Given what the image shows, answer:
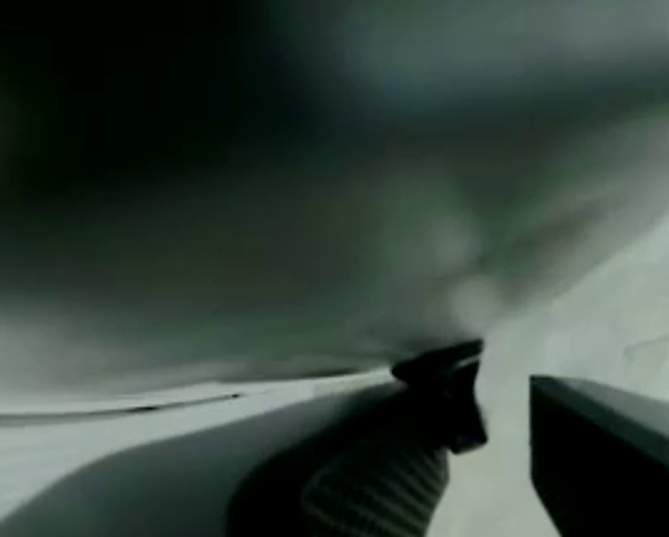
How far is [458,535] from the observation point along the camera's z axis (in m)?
0.570

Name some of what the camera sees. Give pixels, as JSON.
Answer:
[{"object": "blurred door", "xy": [303, 28]}]

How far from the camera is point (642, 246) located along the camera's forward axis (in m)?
0.530

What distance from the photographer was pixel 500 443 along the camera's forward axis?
0.573 metres

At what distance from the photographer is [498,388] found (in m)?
0.589

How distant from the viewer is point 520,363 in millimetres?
582

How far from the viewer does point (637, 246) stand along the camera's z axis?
534 mm

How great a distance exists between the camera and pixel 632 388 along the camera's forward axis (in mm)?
503
